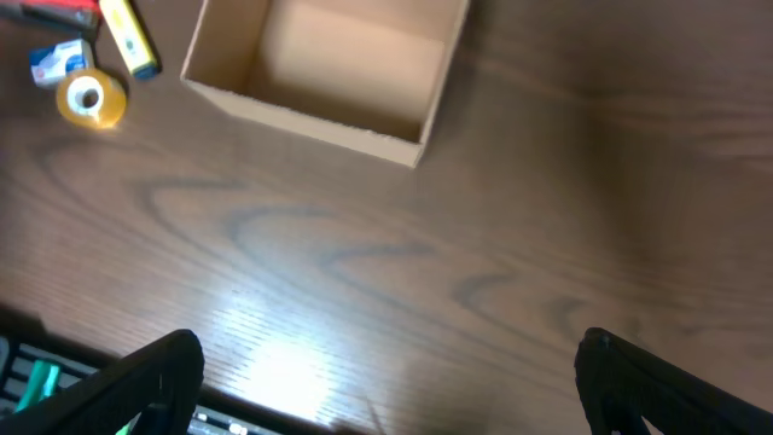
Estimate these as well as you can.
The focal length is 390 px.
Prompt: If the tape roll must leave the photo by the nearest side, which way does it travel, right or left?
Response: Left.

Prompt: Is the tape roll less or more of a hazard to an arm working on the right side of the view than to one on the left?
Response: Less.

